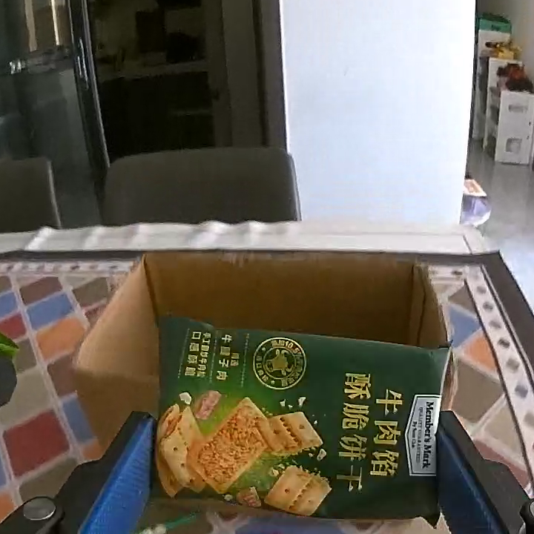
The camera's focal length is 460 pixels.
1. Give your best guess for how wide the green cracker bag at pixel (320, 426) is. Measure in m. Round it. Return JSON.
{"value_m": 0.04}
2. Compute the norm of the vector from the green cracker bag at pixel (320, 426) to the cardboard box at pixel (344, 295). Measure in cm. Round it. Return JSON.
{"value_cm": 27}
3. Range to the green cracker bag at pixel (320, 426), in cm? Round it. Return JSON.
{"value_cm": 11}
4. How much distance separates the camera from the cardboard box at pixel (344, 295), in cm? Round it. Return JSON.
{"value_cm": 37}
